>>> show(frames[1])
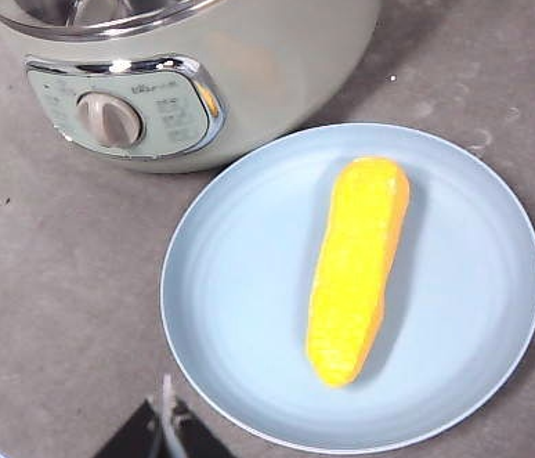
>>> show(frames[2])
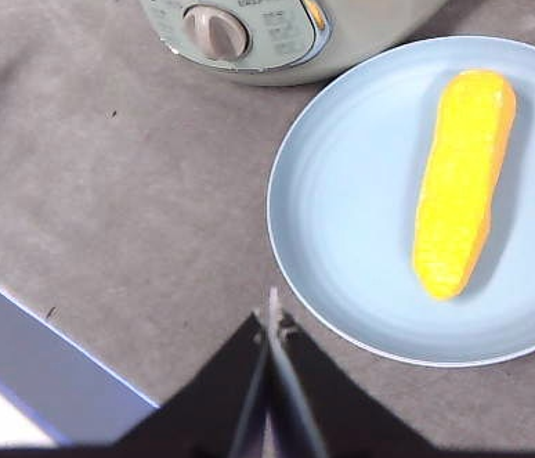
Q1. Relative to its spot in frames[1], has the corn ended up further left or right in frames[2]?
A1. right

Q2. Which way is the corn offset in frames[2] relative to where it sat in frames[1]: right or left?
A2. right

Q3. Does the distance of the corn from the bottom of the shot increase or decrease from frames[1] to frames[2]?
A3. increase

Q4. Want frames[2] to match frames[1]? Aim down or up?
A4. up

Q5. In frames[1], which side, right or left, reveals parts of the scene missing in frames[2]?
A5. right

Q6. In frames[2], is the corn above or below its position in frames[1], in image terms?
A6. above

